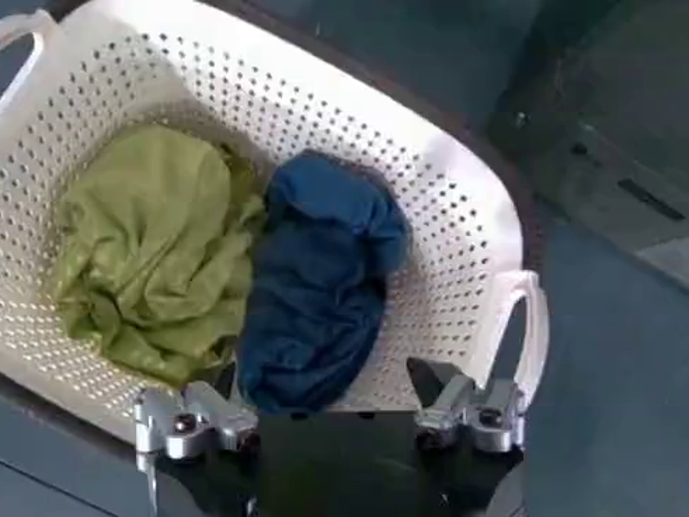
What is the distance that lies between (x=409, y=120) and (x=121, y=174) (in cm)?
25.6

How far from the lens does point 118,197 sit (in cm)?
39.7

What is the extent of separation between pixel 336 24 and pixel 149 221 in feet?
1.26

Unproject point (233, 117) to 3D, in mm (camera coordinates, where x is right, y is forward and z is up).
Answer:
(-110, 450, 139)

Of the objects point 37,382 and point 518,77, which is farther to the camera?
point 518,77

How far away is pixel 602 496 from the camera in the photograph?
0.58 metres

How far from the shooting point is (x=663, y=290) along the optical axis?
658mm

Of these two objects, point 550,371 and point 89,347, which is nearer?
point 89,347

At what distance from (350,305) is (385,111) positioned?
0.606 feet

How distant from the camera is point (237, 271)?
452 mm

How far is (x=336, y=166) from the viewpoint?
0.45 m

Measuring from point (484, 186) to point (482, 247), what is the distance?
53mm

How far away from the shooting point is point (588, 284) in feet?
2.08

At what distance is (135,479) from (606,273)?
25.18 inches

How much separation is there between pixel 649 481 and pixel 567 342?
0.624ft

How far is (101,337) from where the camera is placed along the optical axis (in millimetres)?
401

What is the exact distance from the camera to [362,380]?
0.47m

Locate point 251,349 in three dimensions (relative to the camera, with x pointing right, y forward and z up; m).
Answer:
(-0.088, 0.432, -0.086)

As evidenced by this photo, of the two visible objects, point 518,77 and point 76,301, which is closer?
point 76,301

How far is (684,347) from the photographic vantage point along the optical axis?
25.46 inches

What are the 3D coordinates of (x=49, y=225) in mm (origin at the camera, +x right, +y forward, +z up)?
(-262, 389, 29)
